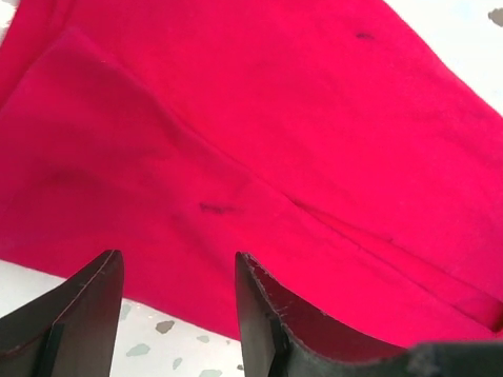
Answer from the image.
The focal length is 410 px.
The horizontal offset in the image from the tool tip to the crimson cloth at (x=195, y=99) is 0.6 centimetres right.
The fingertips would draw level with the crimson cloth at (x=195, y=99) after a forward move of 8.9 centimetres.
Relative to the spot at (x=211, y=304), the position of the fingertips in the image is higher.
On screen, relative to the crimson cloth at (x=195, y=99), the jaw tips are lower.
